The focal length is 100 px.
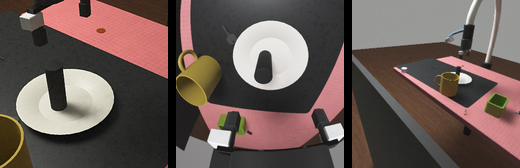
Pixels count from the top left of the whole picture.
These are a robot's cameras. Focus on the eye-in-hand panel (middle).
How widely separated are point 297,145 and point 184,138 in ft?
2.766

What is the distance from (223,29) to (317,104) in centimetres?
36.6

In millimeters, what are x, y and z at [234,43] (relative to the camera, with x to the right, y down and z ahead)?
(-58, -90, 208)

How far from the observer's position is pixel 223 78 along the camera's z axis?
0.273 meters

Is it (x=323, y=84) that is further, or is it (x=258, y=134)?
(x=258, y=134)

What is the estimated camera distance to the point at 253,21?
0.591ft

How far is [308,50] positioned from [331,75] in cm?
11.5

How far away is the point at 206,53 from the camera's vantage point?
229 mm

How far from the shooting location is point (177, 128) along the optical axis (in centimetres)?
47.9

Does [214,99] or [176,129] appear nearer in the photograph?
[214,99]

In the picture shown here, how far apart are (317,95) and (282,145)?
0.472 meters

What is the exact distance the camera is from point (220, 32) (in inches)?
7.74

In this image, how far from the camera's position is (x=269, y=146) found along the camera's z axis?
59.4 centimetres

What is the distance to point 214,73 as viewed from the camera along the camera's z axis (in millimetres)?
221

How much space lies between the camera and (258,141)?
539 millimetres

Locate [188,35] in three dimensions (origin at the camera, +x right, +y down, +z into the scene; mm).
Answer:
(-189, -125, 199)

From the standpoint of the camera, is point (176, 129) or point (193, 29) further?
point (176, 129)
